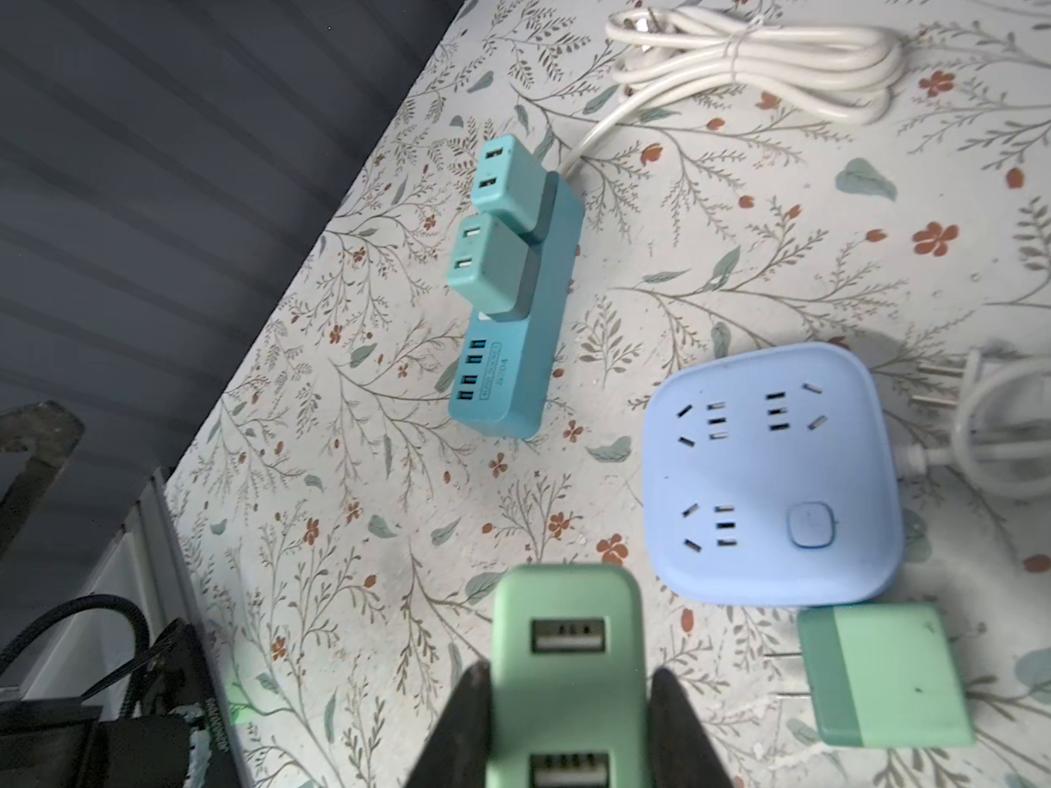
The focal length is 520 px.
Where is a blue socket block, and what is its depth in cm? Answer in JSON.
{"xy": [503, 366], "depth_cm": 30.4}
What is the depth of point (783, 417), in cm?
21.4
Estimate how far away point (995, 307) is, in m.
0.213
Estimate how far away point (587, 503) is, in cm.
28.3
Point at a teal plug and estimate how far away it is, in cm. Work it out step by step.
Position in the image: (493, 263)
Endpoints: (452, 256), (536, 278)
Span in the image = √((536 - 452)² + (278 - 256)²) = 87 px
Physical span ≈ 4.8 cm
Distance = focal length × physical span / span in the image = 520 × 4.8 / 87 = 28.7 cm
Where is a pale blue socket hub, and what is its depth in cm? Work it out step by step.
Position in the image: (766, 466)
Endpoints: (761, 350), (779, 605)
Span in the image = √((779 - 761)² + (605 - 350)²) = 256 px
Physical span ≈ 9.7 cm
Distance = focal length × physical span / span in the image = 520 × 9.7 / 256 = 19.7 cm
